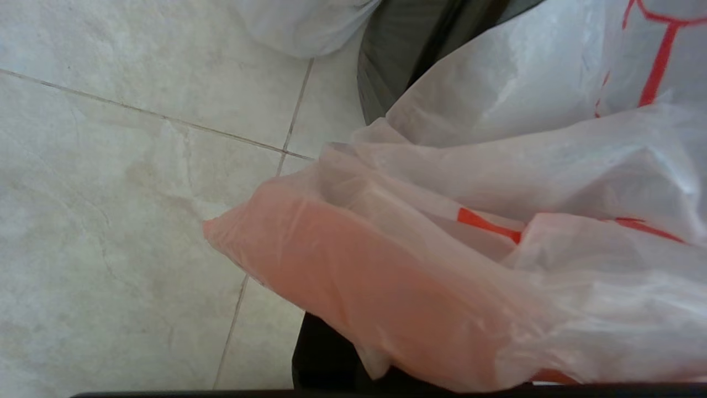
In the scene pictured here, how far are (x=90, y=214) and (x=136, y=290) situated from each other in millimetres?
100

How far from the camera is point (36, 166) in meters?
0.320

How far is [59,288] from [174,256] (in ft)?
0.412

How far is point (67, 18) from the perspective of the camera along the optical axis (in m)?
0.279

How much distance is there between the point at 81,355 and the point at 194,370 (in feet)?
0.423

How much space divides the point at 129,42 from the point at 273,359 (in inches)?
15.44

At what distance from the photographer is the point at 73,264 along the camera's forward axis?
14.70 inches

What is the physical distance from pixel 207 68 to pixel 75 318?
1.056ft

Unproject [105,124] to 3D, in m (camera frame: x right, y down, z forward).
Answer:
(-0.220, -0.072, 0.318)

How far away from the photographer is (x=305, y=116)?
34.7 centimetres

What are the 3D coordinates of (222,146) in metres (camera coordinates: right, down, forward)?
(-0.125, -0.056, 0.345)

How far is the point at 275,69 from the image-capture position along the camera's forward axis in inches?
12.82

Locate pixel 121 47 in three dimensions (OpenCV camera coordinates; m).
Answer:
(-0.191, -0.130, 0.295)

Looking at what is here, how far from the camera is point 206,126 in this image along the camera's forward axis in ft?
1.099

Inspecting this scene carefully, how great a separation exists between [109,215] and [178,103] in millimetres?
138

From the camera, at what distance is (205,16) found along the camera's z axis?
0.973ft

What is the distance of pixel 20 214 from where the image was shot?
1.106 feet

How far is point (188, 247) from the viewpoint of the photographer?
1.266 feet
